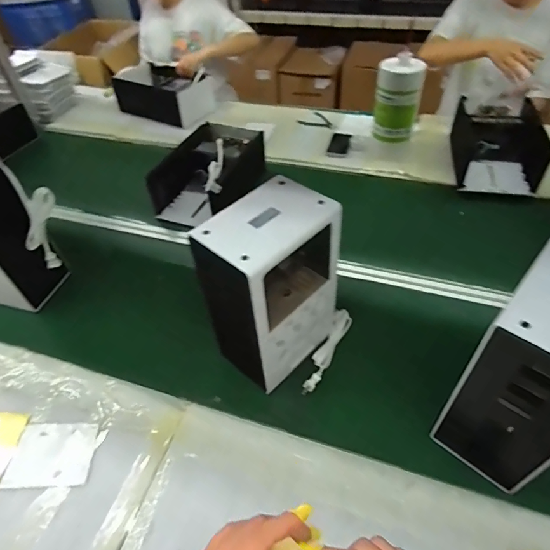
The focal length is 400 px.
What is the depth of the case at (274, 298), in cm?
72.9
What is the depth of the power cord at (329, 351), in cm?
82.7
